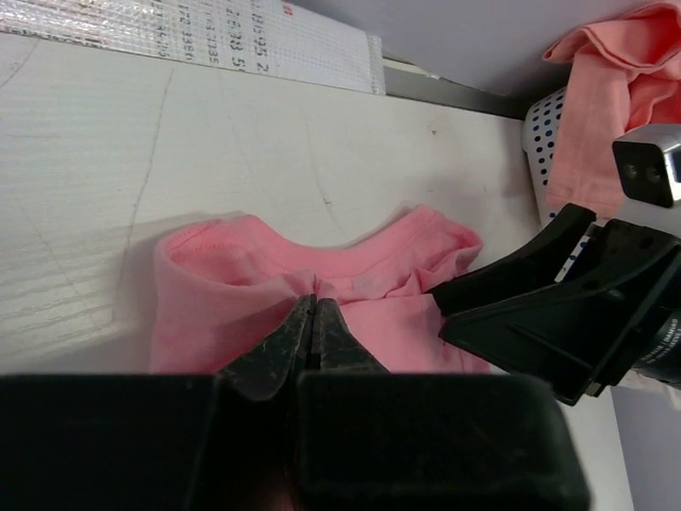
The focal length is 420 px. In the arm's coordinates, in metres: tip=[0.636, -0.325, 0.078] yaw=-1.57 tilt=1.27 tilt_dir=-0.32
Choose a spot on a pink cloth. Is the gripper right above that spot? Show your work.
Pink cloth: pixel (230, 277)
Going straight down, the gripper lands at: (274, 312)
Gap right in the image: about -0.014 m
Gap up in the image: about 0.014 m
Image right, in the arm's axes = (cos(yaw), sin(yaw)) = (cos(-1.57), sin(-1.57)) = (0.001, -1.000)
Image up, in the arm's axes = (-sin(yaw), cos(yaw)) = (1.000, 0.001)
Move = gap right * image right + gap up * image up = -0.014 * (0.001, -1.000) + 0.014 * (1.000, 0.001) = (0.014, 0.014) m
Goal = tip + move = (0.636, -0.325) + (0.014, 0.014) = (0.650, -0.311) m
Distance to move = sqrt(0.014^2 + 0.014^2) = 0.01980 m
Lined up (within 0.02 m)? 0.01980 < 0.02, so yes
